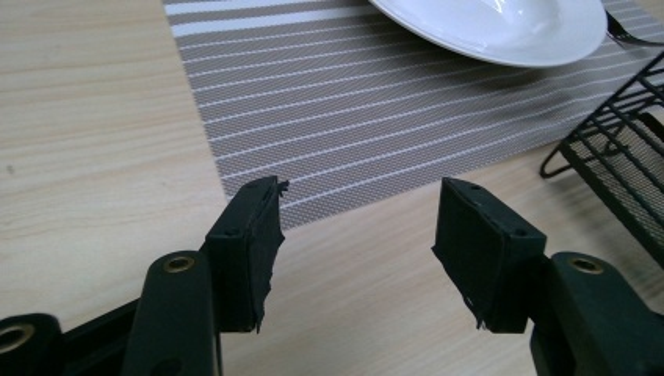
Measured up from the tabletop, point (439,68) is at 0 mm.
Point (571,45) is 32 mm above the tabletop.
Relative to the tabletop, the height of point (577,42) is 33 mm.
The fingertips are 58 mm off the tabletop.
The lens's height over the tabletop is 157 mm.
